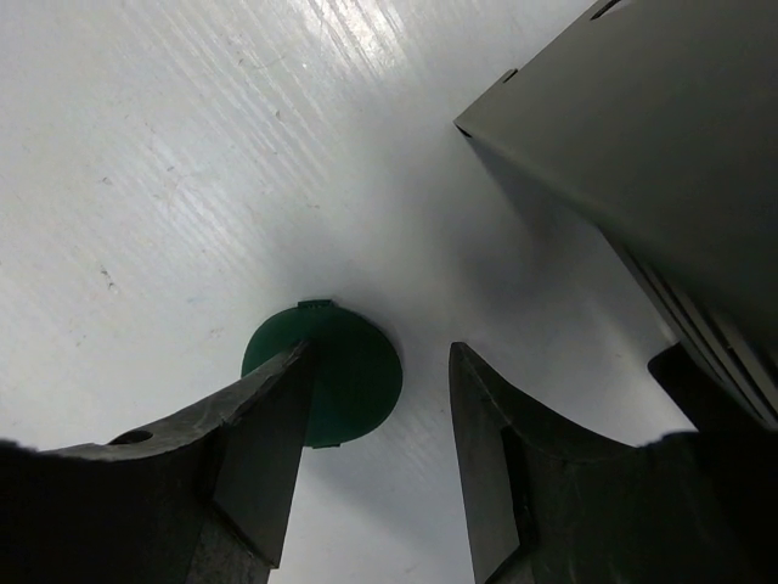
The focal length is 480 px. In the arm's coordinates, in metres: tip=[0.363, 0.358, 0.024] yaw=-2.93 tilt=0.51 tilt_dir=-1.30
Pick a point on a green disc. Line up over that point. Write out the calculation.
Green disc: at (358, 370)
Where the gripper would land: (381, 346)
Gap right in the picture ≈ -0.008 m
Gap up in the picture ≈ -0.009 m
Picture right, in the arm's axes = (cos(yaw), sin(yaw)) = (cos(-2.93), sin(-2.93)) = (-0.978, -0.210)
Picture up, in the arm's axes = (-sin(yaw), cos(yaw)) = (0.210, -0.978)
Move = gap right · picture right + gap up · picture up = -0.008 · (-0.978, -0.210) + (-0.009) · (0.210, -0.978) = (0.006, 0.010) m
Goal = tip + move = (0.363, 0.358) + (0.006, 0.010) = (0.369, 0.368) m
Length of the move = √(0.006² + 0.010²) = 0.012 m
Lined up before the move (within 0.02 m)? 0.012 < 0.02, so yes
